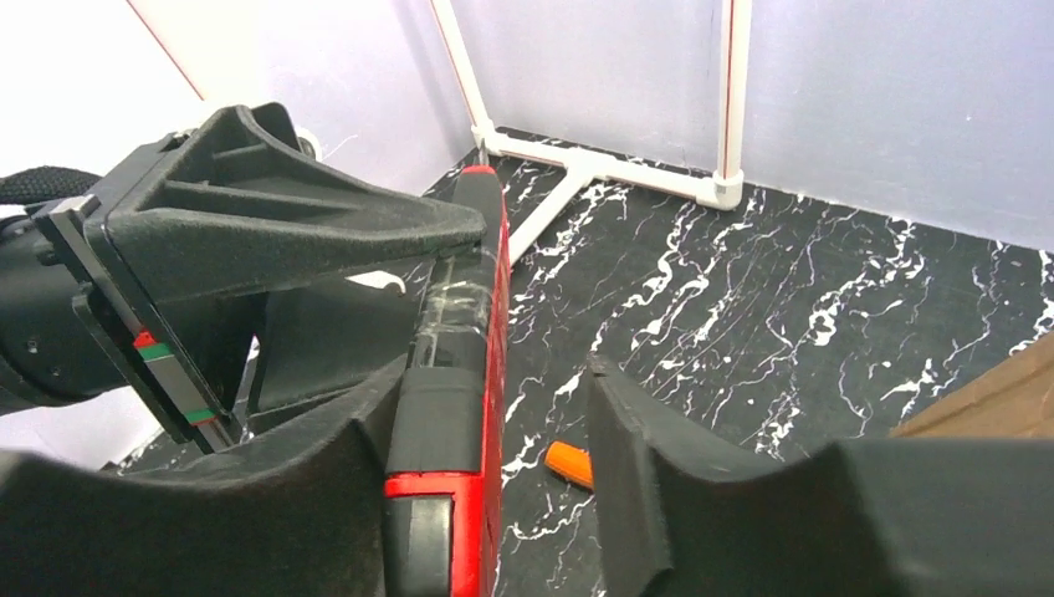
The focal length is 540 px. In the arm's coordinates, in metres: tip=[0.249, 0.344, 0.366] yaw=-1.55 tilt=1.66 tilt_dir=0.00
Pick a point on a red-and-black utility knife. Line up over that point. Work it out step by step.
Red-and-black utility knife: pixel (440, 527)
Going straight down, the gripper lands at: (499, 367)
Gap right in the picture ≈ 0.002 m
Gap up in the picture ≈ -0.059 m
Picture right, in the arm's axes = (cos(yaw), sin(yaw)) = (cos(-1.55), sin(-1.55)) = (0.021, -1.000)
Picture up, in the arm's axes = (-sin(yaw), cos(yaw)) = (1.000, 0.021)
Move = gap right × picture right + gap up × picture up = 0.002 × (0.021, -1.000) + (-0.059) × (1.000, 0.021) = (-0.059, -0.003) m
Target = tip + move = (0.249, 0.344) + (-0.059, -0.003) = (0.190, 0.341) m
Distance to move = √((-0.059)² + (-0.003)²) = 0.059 m
Already lined up (within 0.02 m)? 0.059 ≥ 0.02, so no
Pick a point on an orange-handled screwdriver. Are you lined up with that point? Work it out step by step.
Orange-handled screwdriver: pixel (564, 459)
Going straight down, the gripper lands at: (499, 367)
Gap right in the picture ≈ -0.027 m (as if seen from straight overhead; perspective puts the point's pixel right of the landing spot)
Gap up in the picture ≈ 0.141 m (as if seen from straight overhead; perspective puts the point's pixel below the landing spot)
Picture right, in the arm's axes = (cos(yaw), sin(yaw)) = (cos(-1.55), sin(-1.55)) = (0.021, -1.000)
Picture up, in the arm's axes = (-sin(yaw), cos(yaw)) = (1.000, 0.021)
Move = gap right × picture right + gap up × picture up = -0.027 × (0.021, -1.000) + 0.141 × (1.000, 0.021) = (0.140, 0.030) m
Target = tip + move = (0.249, 0.344) + (0.140, 0.030) = (0.389, 0.374) m
Distance to move = √(0.140² + 0.030²) = 0.143 m
Lined up (within 0.02 m)? 0.143 ≥ 0.02, so no
